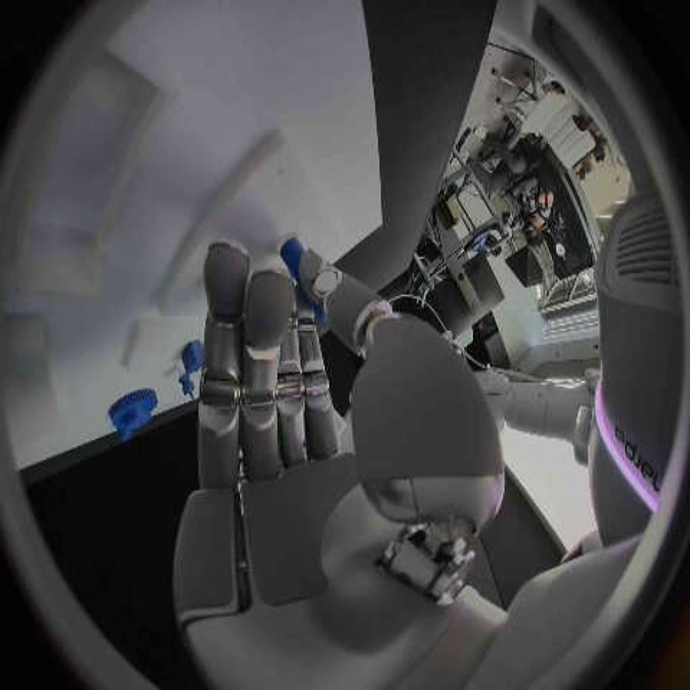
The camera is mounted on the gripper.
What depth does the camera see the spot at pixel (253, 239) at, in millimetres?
106 millimetres
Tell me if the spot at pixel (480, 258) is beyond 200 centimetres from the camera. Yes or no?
no
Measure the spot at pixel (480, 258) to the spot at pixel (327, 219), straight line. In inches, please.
51.4 inches
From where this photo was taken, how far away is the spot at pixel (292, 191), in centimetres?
9.6 centimetres
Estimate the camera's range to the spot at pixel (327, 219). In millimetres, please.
140 millimetres
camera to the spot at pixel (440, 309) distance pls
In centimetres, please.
111.6 centimetres
